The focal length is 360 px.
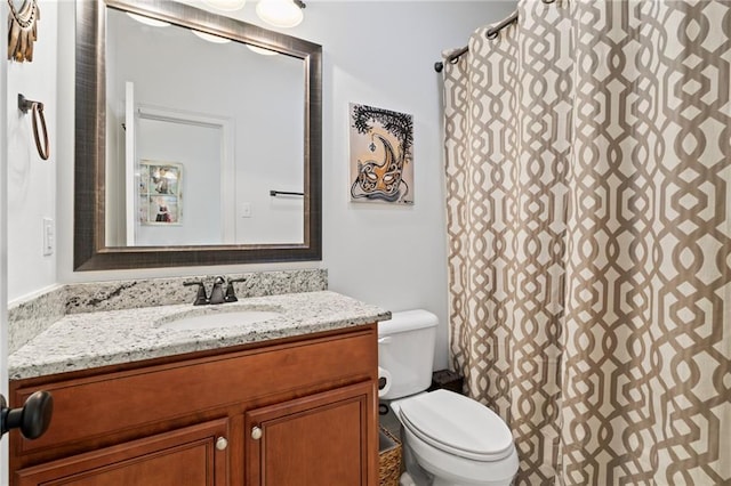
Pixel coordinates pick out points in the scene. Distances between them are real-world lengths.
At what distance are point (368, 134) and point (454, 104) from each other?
535 millimetres

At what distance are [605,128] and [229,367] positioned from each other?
56.9 inches

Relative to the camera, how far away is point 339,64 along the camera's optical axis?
1701 millimetres

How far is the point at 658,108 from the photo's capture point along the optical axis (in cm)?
113

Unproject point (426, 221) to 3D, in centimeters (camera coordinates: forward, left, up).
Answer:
(198, -34, 12)

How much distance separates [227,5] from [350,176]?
0.84 meters

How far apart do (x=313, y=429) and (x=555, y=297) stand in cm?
109

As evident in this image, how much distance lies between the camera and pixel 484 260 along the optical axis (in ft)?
5.79

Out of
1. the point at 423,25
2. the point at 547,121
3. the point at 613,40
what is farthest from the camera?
the point at 423,25

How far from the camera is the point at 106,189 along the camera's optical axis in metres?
1.25

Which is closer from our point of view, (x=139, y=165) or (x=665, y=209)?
(x=665, y=209)

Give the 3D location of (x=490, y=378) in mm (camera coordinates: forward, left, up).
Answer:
(1773, -624, -675)

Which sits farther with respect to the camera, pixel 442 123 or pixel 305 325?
pixel 442 123

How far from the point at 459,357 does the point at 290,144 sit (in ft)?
4.68

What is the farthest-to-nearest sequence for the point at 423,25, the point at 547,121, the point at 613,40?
the point at 423,25 → the point at 547,121 → the point at 613,40

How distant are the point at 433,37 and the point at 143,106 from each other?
60.6 inches

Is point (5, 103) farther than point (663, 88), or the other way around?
point (663, 88)

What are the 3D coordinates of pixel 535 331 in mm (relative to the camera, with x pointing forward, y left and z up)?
(1523, -727, -379)

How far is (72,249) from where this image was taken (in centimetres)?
119

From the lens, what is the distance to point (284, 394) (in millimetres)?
1017

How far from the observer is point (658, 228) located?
1.13m

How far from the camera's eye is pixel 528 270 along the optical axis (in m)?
1.53

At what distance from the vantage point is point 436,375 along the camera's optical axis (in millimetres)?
1935
